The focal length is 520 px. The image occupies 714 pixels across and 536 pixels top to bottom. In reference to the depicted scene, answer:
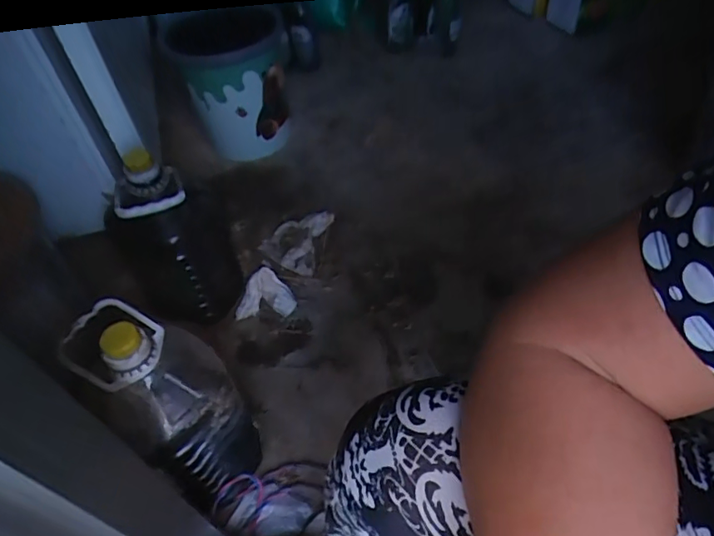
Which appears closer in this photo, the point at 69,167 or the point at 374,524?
the point at 374,524

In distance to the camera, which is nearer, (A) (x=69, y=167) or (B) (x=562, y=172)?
(A) (x=69, y=167)

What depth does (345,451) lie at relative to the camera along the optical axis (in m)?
0.32

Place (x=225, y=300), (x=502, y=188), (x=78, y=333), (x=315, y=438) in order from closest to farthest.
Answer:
1. (x=78, y=333)
2. (x=315, y=438)
3. (x=225, y=300)
4. (x=502, y=188)

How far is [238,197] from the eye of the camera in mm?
1145

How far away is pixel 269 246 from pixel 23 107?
47.0 centimetres

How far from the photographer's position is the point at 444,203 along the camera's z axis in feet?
3.56

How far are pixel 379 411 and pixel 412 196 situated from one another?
82.8 cm

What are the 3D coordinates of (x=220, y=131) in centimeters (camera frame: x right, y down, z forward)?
(-30.1, -30.1, 114.9)

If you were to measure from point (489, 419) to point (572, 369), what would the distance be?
4.6cm

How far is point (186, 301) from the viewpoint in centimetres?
90.1

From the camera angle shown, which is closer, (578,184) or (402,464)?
(402,464)

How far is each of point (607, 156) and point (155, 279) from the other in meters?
0.95

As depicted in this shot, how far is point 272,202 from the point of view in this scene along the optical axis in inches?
45.07

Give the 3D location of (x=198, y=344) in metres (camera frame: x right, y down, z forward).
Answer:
(-0.187, 0.091, 0.617)

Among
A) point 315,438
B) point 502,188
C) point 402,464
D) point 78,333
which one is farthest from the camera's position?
point 502,188

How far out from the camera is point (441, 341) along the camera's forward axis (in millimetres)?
869

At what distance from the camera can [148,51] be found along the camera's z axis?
1.06 metres

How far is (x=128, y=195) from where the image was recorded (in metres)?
0.71

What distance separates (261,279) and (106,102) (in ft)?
1.19

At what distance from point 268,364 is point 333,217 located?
1.020 feet

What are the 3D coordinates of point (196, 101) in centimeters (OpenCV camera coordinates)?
(-33.6, -35.0, 109.4)

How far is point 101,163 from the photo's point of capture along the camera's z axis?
2.590ft
